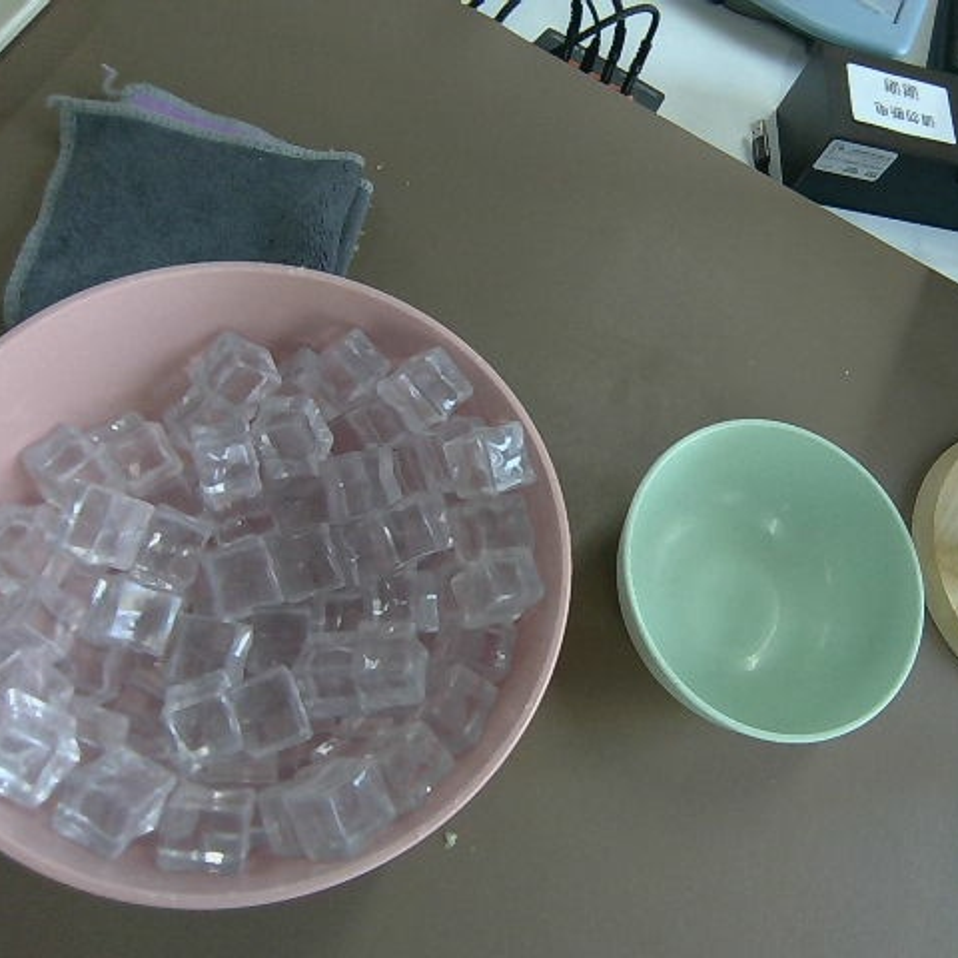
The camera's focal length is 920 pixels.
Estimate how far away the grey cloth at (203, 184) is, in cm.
38.4
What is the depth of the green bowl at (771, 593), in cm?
38.3
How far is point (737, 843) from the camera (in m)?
0.39
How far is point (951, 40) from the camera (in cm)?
73.4
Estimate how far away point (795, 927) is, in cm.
38.5
